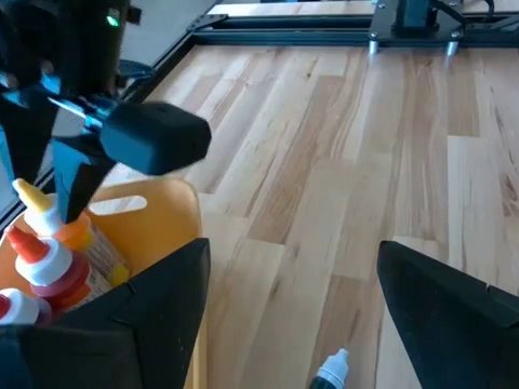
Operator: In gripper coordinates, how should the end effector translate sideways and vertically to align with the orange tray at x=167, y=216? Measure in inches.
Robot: left 3.7 in, then down 2.2 in
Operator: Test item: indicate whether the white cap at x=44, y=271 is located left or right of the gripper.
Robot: left
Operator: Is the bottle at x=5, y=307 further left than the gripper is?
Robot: yes
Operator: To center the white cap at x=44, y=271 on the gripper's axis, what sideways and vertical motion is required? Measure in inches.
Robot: left 5.8 in, then down 2.3 in
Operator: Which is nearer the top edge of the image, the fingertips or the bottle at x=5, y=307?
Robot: the fingertips
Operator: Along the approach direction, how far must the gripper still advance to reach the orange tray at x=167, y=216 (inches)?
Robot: about 6.6 in
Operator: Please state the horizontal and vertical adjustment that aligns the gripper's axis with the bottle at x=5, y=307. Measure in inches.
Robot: left 6.1 in, then down 2.5 in
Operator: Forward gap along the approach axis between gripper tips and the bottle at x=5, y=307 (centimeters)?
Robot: about 6.0 cm
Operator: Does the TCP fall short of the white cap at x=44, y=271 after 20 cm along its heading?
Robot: no
